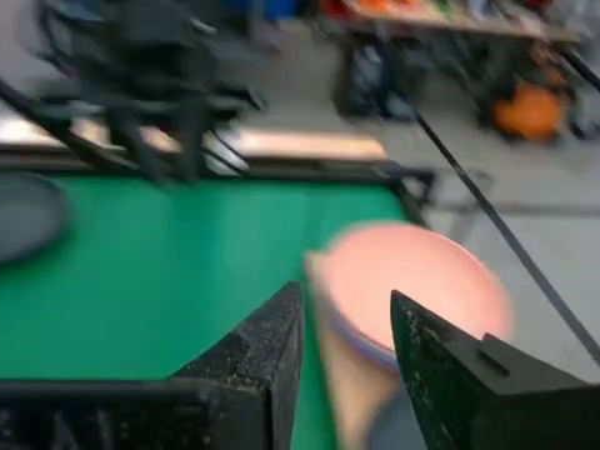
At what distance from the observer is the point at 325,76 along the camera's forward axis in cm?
320.2

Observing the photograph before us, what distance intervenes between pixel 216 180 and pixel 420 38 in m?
2.63

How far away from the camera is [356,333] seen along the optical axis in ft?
1.31

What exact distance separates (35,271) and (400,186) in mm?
558

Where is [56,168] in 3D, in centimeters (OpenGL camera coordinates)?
(-37.3, 8.7, -61.8)

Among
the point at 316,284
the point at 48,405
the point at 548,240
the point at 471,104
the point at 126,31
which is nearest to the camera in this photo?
the point at 48,405

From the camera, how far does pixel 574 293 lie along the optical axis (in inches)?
69.38

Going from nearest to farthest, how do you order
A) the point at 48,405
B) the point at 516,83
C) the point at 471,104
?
the point at 48,405 → the point at 516,83 → the point at 471,104

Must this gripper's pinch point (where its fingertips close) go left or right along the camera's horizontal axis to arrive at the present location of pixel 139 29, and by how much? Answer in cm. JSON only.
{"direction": "left", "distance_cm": 13.2}

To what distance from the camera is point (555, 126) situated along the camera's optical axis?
284.2cm

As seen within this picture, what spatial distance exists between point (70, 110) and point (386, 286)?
0.34 meters

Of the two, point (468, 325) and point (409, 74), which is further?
point (409, 74)

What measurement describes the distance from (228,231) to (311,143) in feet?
0.98

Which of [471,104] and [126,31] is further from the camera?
[471,104]

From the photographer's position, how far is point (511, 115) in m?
2.78

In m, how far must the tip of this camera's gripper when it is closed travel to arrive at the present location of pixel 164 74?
0.30

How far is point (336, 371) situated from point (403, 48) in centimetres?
261.3

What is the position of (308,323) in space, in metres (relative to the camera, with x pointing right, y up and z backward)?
(0.010, -0.118, -0.486)

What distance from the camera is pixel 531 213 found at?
7.255 ft

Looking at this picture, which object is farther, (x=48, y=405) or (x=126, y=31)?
(x=126, y=31)

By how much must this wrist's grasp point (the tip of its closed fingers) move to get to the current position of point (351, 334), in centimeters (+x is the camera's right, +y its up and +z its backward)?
(4.1, -9.1, -29.8)

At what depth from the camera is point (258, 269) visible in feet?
1.75

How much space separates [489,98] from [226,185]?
2791mm

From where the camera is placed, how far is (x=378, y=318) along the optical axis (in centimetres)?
41.0

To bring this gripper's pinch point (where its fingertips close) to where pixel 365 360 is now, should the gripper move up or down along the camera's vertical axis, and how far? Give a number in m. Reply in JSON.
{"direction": "down", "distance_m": 0.119}

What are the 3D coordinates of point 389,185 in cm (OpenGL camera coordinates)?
(16.0, 7.0, -72.3)

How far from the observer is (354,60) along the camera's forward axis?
2663 millimetres
